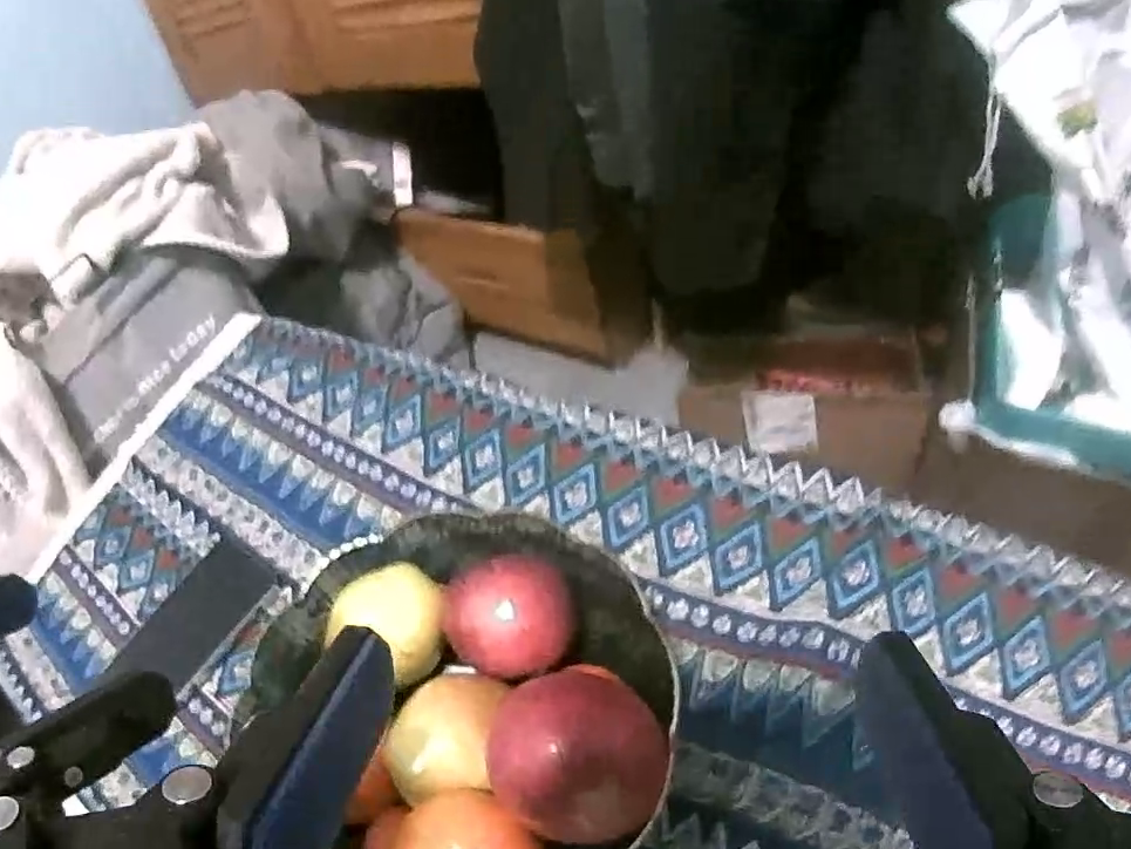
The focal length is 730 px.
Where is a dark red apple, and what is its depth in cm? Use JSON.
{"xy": [510, 618], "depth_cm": 33.1}
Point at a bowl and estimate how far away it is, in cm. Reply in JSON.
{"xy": [613, 634], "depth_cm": 35.2}
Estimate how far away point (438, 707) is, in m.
0.305
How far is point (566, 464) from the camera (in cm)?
44.6
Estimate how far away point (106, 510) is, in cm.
47.4
